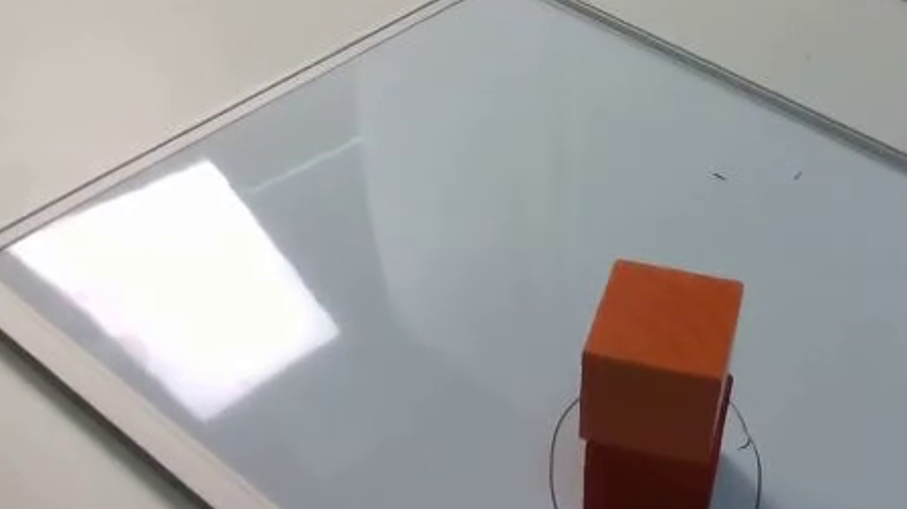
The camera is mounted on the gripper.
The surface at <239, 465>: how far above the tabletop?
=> 0.0 centimeters
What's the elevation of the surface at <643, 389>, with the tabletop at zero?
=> 9.5 centimeters
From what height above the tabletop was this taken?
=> 40.8 centimeters
